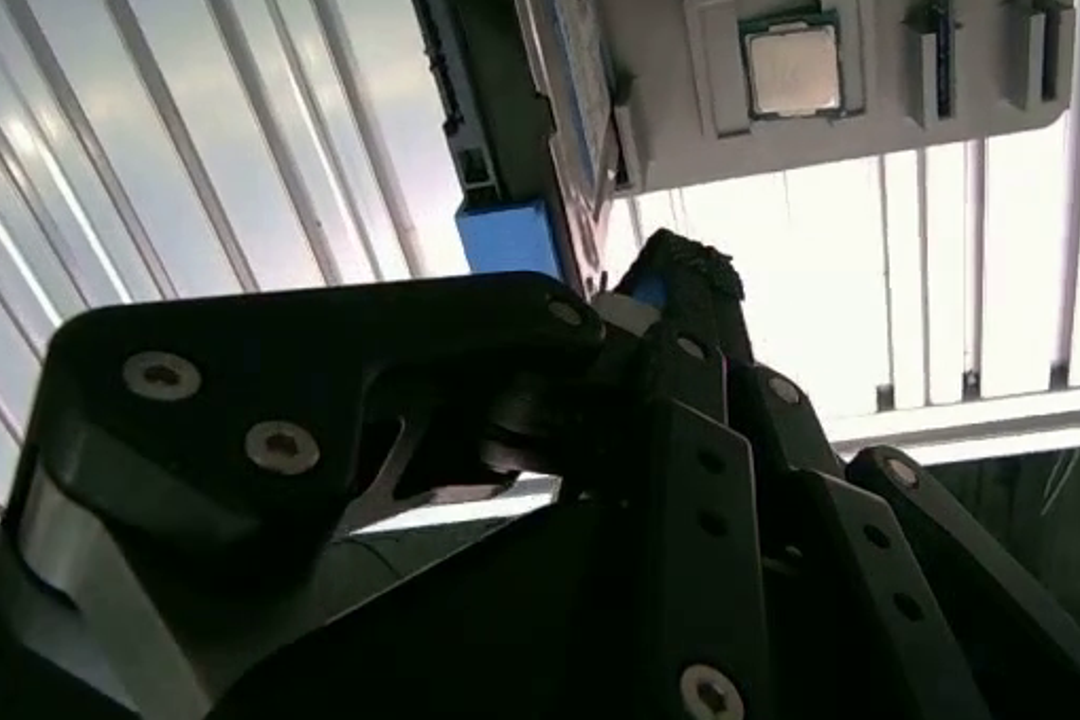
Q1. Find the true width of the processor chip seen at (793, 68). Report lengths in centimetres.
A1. 3.2 centimetres

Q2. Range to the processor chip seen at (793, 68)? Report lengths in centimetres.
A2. 30.6 centimetres

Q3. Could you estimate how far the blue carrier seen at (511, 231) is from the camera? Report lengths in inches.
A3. 7.4 inches

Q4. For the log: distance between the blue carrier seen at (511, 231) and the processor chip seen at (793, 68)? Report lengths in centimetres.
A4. 16.4 centimetres

